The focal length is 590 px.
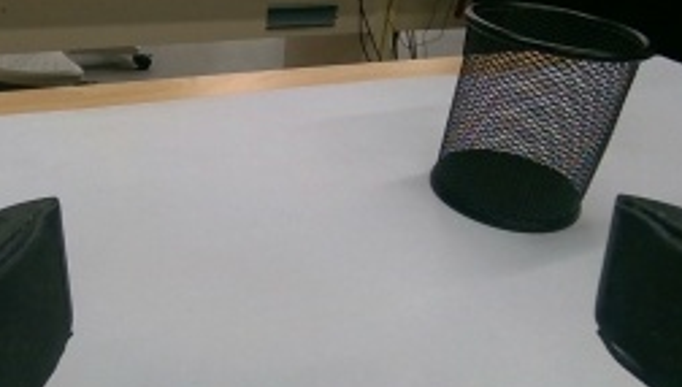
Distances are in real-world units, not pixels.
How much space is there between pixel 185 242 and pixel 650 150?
1.114 feet

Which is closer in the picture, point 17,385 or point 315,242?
point 17,385

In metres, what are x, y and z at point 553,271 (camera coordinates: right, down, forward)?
(0.099, 0.037, 0.290)

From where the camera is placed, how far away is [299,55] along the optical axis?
172.0cm

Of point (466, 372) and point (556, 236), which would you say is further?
point (556, 236)

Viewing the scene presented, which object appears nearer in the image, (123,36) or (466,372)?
(466,372)

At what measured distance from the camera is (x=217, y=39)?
4.956ft

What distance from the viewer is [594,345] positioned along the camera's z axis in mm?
249

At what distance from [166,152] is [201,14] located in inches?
47.84

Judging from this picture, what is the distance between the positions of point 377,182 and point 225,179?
0.087 metres

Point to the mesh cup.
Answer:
(539, 112)

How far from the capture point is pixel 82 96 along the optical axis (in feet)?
1.453

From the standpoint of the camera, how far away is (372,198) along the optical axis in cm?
32.6

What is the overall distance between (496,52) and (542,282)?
0.109m

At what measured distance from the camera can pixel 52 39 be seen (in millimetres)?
1288

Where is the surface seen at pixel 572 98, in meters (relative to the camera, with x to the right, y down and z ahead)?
(0.104, -0.043, 0.280)

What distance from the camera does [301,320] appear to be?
0.235 meters

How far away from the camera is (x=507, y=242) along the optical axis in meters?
0.308
